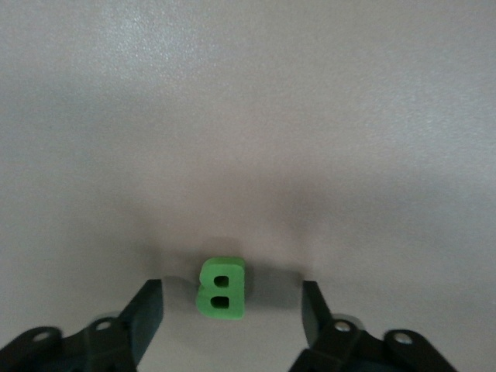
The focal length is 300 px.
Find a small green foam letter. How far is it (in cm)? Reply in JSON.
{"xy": [221, 292], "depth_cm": 15.0}
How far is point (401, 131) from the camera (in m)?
0.137
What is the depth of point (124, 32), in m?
0.133
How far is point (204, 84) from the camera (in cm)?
13.6
